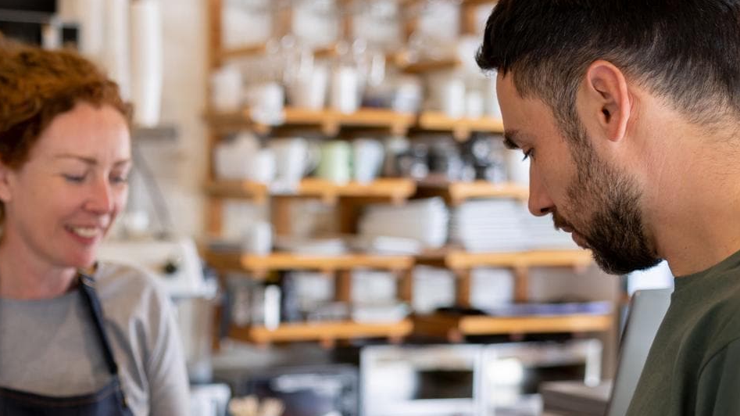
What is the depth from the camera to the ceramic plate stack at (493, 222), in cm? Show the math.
Edge pixels: (450, 226), (525, 226)
Real size parallel to the image plane ≈ 27.8 cm
Size in the image = 525 − 450 = 75 px
Focal length ≈ 1280 px
Distance = focal length × real size / size in the image = 1280 × 27.8 / 75 = 474.5 cm
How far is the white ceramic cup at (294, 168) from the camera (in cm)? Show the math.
Edge pixels: (291, 137), (291, 192)
Real size parallel to the image plane ≈ 19.0 cm
Size in the image = 192 − 137 = 55 px
Distance = focal length × real size / size in the image = 1280 × 19.0 / 55 = 442.2 cm
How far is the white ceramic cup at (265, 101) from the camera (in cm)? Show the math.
Edge pixels: (268, 81), (268, 126)
Real size parallel to the image plane ≈ 15.0 cm
Size in the image = 126 − 81 = 45 px
Distance = focal length × real size / size in the image = 1280 × 15.0 / 45 = 426.7 cm
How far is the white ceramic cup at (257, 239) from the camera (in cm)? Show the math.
Edge pixels: (258, 220), (258, 255)
Real size parallel to the image plane ≈ 12.0 cm
Size in the image = 255 − 220 = 35 px
Distance = focal length × real size / size in the image = 1280 × 12.0 / 35 = 438.9 cm
